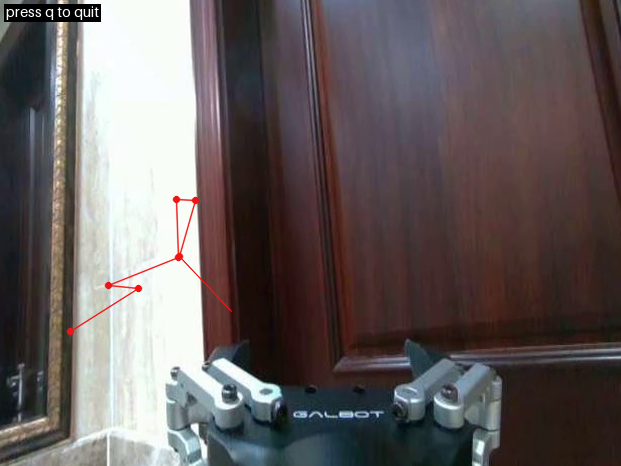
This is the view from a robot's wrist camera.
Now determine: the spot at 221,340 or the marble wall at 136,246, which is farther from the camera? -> the marble wall at 136,246
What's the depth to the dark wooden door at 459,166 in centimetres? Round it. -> about 49 cm
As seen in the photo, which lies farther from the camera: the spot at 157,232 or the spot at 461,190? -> the spot at 157,232
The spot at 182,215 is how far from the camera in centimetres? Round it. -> about 70 cm
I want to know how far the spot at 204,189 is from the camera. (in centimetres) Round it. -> about 61 cm
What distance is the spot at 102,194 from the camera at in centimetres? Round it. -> about 88 cm
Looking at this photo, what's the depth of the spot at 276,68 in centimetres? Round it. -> about 71 cm
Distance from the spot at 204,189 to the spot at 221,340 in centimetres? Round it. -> about 21 cm
